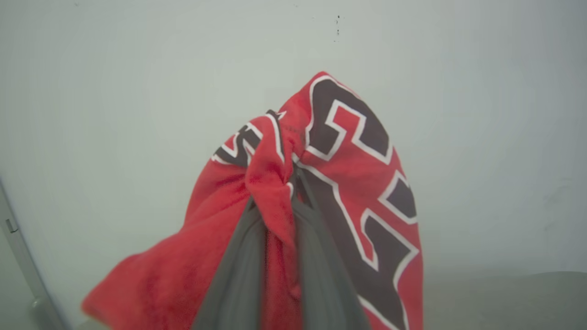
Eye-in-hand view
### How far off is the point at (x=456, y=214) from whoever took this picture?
About 569 millimetres.

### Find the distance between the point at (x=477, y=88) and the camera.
About 490 millimetres.

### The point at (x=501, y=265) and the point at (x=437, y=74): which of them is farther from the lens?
the point at (x=501, y=265)

